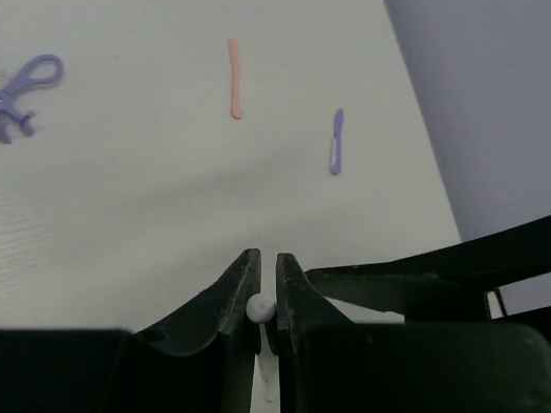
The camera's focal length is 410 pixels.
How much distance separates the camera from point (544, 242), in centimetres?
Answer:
17.0 centimeters
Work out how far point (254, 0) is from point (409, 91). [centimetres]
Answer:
32.4 centimeters
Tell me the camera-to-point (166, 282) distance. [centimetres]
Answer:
39.2 centimeters
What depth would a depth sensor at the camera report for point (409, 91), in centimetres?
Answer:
71.4 centimeters
